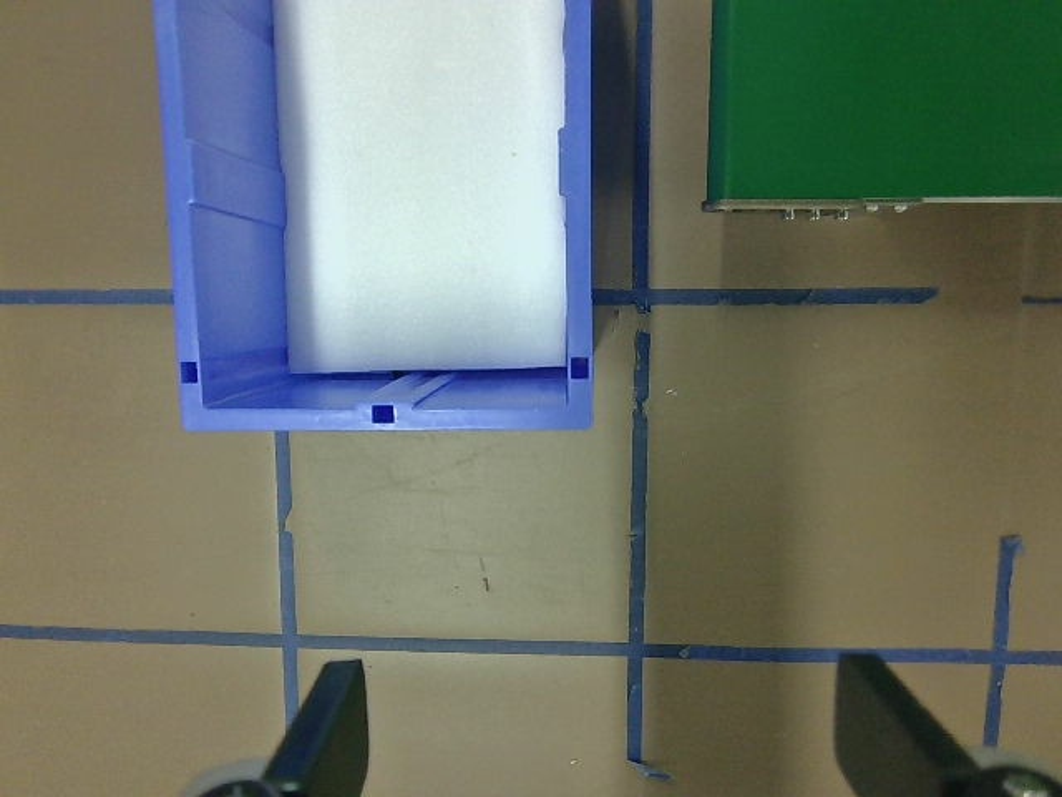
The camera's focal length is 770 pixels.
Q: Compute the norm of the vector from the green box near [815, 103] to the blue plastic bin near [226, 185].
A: About 12.2 in
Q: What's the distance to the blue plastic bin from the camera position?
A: About 15.7 in
